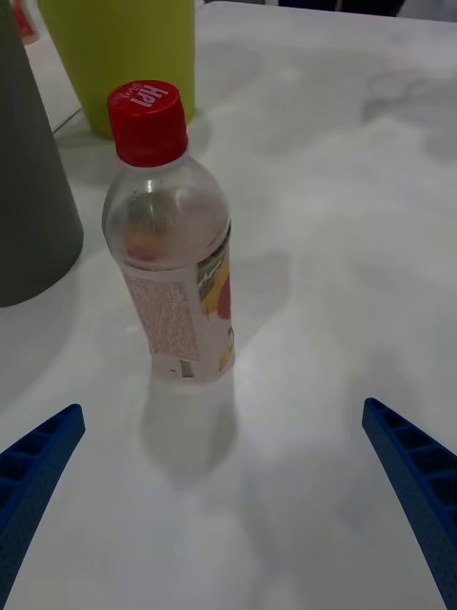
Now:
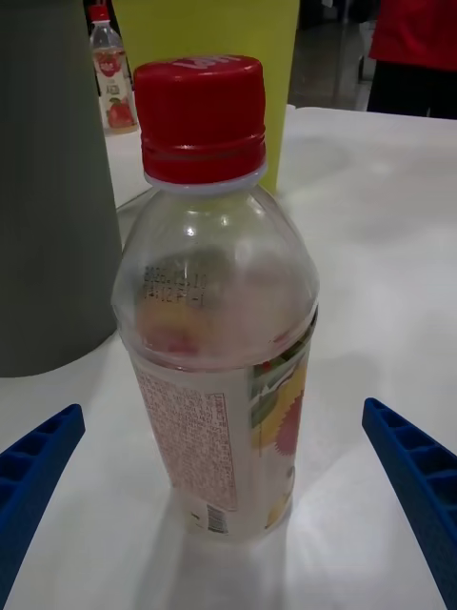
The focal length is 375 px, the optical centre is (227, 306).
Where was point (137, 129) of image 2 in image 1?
[36, 38]
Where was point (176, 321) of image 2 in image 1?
[150, 243]
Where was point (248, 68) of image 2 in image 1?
[173, 102]
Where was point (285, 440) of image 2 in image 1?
[222, 308]
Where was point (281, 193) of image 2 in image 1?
[200, 110]
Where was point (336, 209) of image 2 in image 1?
[251, 123]
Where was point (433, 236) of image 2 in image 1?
[332, 143]
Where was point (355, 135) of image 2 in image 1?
[265, 37]
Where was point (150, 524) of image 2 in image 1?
[142, 385]
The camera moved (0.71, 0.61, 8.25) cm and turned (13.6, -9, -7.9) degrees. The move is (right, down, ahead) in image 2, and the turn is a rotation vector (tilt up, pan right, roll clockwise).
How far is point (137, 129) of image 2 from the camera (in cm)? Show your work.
Match in image 1: (36, 38)
Lens distortion: small
Without the rotation = (36, 38) rotated by (-13.6, 9, 7.9) degrees = (149, 149)
Parallax in y = 149 - 129 = 20 px
Pixels from centre = 149 - 306 = -157 px
Depth = (focal length · move down - pixels from centre · move ahead) / parallax = (375 · 0.61 - (-157) · 8.25) / 20 = (228.75 - (-1295.25)) / 20 = 1524 / 20 = 76.2 cm
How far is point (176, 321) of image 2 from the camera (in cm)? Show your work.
Match in image 1: (150, 243)
Lens distortion: small
Without the rotation = (150, 243) rotated by (-13.6, 9, 7.9) degrees = (214, 327)
Parallax in x = 214 - 176 = 38 px
Pixels from centre = 214 - 227 = -13 px
Depth = (focal length · move right - pixels from centre · move ahead) / parallax = (375 · 0.71 - (-13) · 8.25) / 38 = (266.25 - (-107.25)) / 38 = 373.5 / 38 = 9.8 cm
